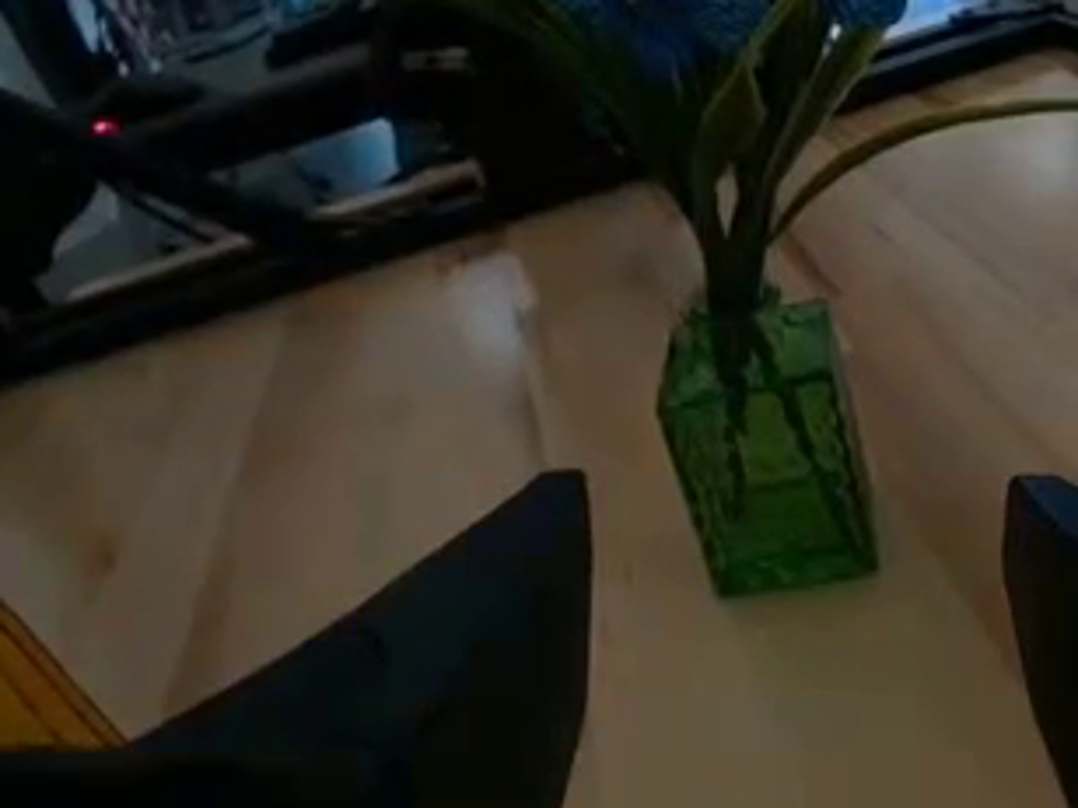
**Question:** Looking at the picture, what's the actual width of the green vase?
**Answer:** 52 mm

